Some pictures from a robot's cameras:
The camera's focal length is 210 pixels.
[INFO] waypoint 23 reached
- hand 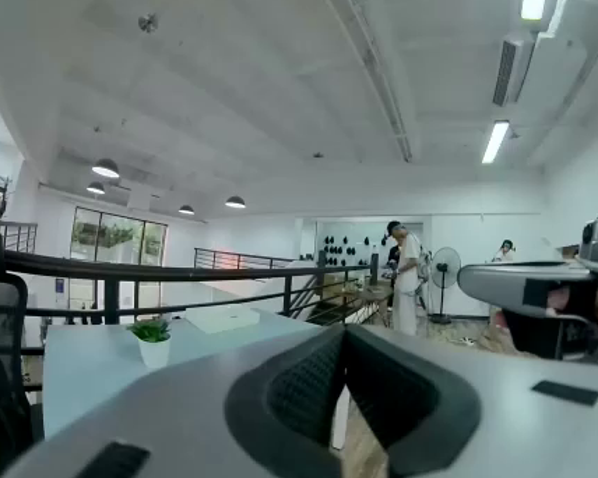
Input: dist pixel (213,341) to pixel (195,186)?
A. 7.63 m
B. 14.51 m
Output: A
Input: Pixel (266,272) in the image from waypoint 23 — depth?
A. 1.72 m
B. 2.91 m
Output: A
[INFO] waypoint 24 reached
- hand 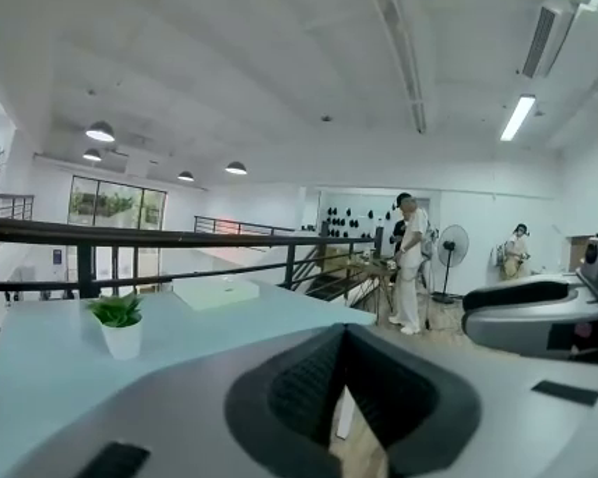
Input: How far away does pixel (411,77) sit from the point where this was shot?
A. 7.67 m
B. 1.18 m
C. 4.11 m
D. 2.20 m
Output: D
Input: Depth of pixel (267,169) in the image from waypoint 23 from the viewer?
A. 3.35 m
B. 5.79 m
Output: B
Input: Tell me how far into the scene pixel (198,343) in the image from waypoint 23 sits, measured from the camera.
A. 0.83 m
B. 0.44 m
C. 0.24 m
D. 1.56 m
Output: A
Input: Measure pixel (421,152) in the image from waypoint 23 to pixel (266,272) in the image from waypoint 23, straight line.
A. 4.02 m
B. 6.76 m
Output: A
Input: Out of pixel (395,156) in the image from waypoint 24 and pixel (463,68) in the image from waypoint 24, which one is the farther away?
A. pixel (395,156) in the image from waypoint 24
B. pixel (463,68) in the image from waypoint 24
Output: A
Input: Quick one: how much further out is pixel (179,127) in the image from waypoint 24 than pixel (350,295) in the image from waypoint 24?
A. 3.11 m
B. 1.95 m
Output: B
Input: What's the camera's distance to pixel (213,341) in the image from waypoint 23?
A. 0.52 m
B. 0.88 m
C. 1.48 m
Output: B
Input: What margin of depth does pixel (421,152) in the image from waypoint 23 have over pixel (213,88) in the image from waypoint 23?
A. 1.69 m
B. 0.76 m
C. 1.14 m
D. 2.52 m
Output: B
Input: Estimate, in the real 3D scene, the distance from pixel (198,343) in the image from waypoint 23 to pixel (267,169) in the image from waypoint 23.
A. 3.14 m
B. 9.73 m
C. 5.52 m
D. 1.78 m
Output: C
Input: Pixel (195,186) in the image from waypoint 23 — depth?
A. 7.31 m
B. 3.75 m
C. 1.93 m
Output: A
